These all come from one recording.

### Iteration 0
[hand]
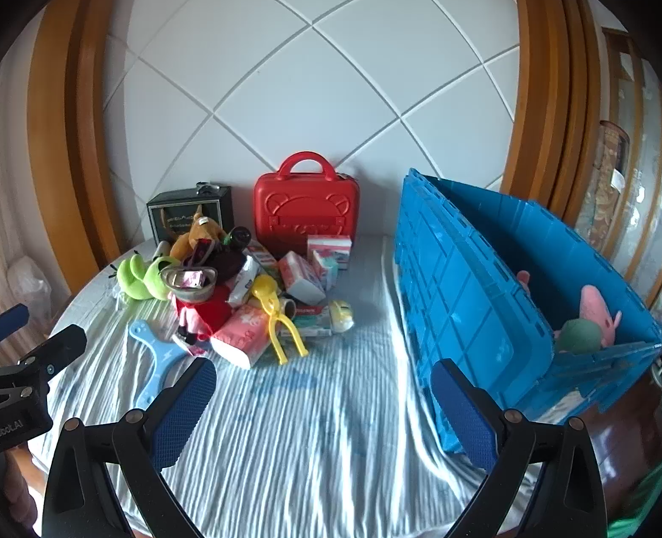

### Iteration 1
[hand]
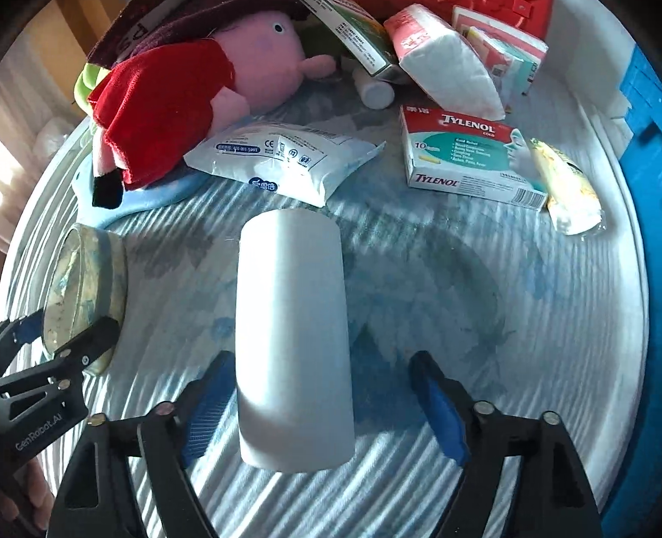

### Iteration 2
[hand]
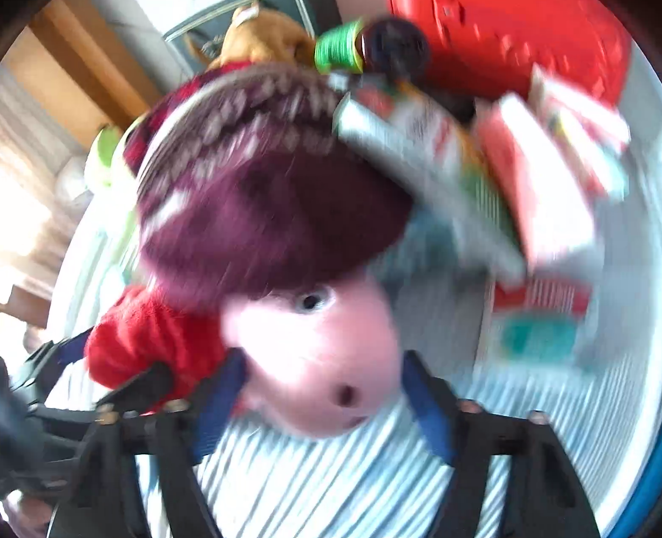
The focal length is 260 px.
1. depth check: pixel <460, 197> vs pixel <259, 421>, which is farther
Pixel <259, 421>
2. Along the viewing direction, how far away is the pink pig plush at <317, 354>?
~3.8in
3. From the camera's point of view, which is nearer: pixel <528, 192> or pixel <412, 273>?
Pixel <528, 192>
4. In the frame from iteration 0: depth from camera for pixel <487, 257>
~9.3in
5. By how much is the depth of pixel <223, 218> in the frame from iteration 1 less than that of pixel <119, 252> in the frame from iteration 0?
22.4in
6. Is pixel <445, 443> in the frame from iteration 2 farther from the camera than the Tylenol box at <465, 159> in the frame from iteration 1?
No
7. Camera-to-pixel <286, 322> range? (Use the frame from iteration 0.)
~18.3in
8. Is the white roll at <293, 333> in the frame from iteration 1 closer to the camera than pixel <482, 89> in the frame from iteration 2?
Yes
